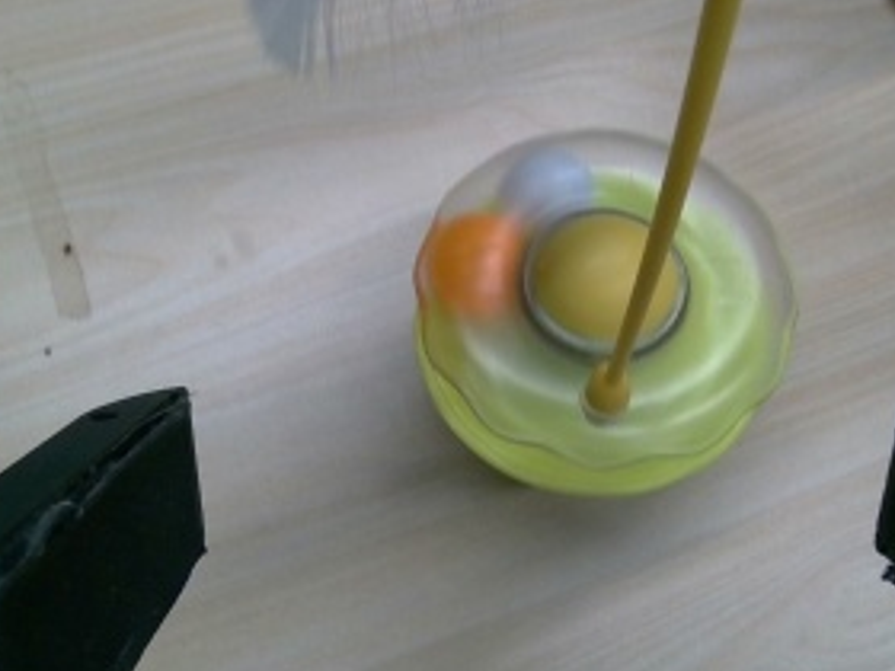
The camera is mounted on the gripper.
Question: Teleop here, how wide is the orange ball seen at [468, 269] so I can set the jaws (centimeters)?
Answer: 2.3 cm

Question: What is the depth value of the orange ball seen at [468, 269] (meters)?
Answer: 0.157 m

